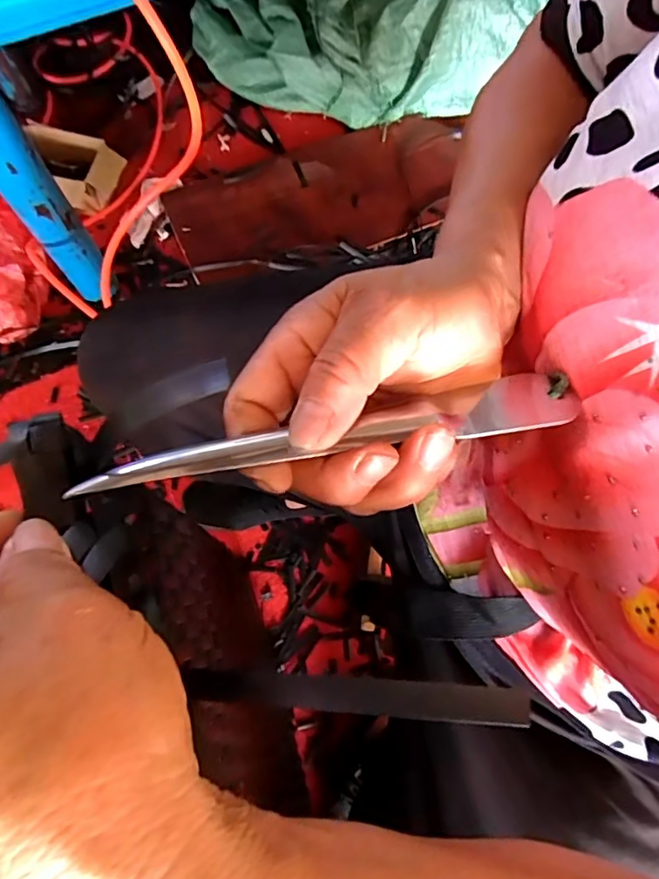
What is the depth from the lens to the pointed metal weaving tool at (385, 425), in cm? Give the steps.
Edges: (69, 490), (581, 411)
True span parallel to the image plane ≈ 18.1 cm
Apparent span = √((581 - 69)² + (490 - 411)²) = 518 px
Focal length ≈ 550 px
Distance = focal length × true span / apparent span = 550 × 18.1 / 518 = 19.2 cm
